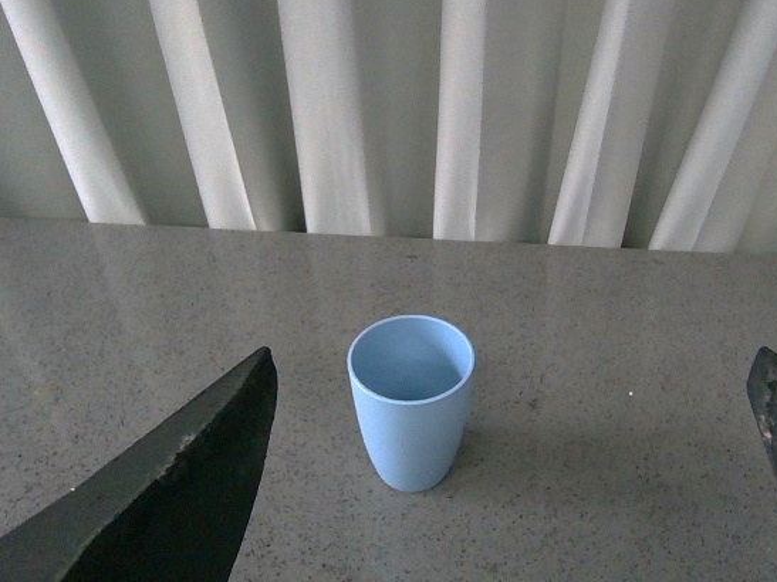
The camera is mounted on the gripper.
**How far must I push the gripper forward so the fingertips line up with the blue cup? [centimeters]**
23.0cm

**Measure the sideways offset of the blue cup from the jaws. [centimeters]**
3.7cm left

